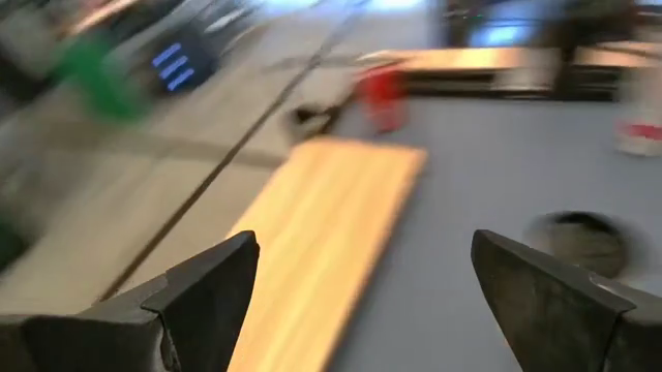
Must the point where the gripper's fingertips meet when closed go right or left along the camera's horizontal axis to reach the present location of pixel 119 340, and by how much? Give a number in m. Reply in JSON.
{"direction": "left", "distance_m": 0.042}

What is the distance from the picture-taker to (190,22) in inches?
116.05

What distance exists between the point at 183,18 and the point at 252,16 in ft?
3.124

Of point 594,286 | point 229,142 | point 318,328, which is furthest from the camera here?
point 229,142

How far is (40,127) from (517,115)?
378.0cm

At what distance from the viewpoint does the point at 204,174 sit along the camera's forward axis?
2.121 metres

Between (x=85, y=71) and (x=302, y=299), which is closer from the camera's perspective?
(x=302, y=299)

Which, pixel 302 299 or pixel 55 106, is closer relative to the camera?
pixel 302 299

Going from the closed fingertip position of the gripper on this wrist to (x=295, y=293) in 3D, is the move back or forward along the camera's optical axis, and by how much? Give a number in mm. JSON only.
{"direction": "forward", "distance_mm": 247}

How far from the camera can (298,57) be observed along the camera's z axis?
10.122 ft

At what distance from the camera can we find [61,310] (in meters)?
1.591

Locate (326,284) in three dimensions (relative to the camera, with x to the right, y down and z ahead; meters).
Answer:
(-0.008, 0.101, 0.354)

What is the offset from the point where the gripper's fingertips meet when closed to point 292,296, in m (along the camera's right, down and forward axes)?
(-0.055, 0.094, 0.247)

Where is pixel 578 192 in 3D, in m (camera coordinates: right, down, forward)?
(0.302, 0.004, 0.409)

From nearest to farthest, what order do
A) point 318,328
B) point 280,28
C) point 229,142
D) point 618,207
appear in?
point 318,328 < point 618,207 < point 229,142 < point 280,28

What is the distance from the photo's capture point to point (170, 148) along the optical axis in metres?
2.517

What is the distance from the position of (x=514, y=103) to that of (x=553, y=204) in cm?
23.1

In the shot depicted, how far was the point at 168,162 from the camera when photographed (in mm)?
2362

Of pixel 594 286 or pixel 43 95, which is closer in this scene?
pixel 594 286

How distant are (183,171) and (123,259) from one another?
69.9 centimetres

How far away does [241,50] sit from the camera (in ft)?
11.518

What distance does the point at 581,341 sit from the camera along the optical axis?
65mm

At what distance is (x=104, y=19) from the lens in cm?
261.1

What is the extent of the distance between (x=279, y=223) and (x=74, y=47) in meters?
2.816

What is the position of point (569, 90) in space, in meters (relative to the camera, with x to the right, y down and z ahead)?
(0.363, -0.153, 0.511)

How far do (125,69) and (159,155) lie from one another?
89.7 cm

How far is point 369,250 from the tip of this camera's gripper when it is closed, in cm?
26.8
